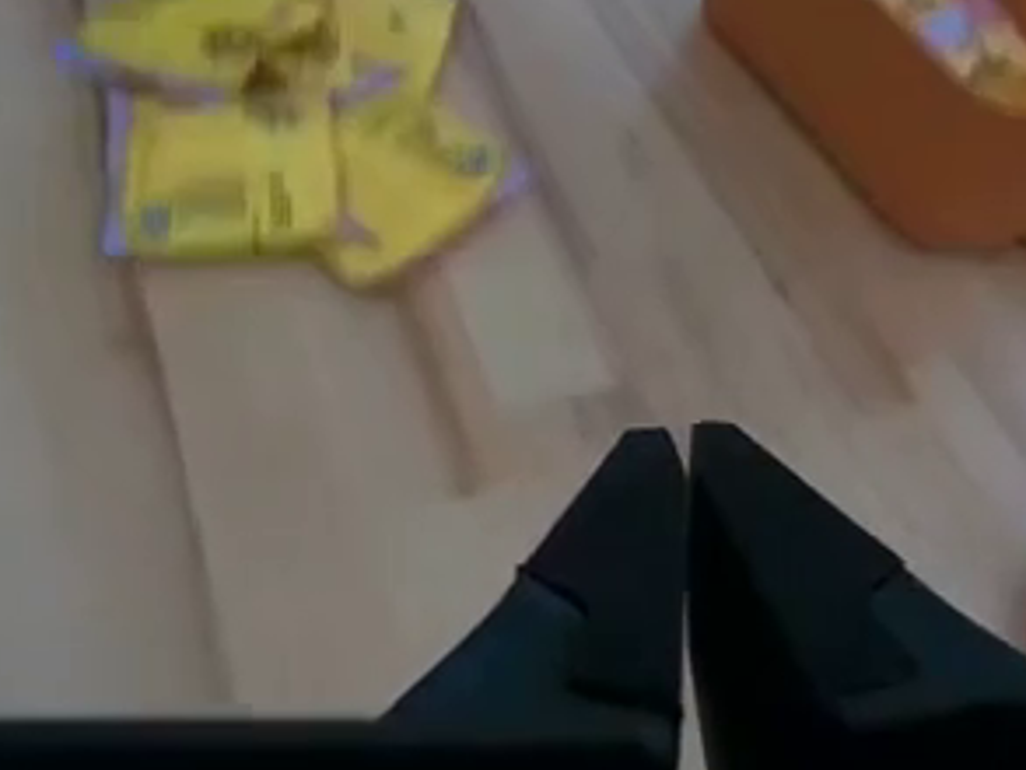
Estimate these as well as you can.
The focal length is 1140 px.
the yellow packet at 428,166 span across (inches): 2
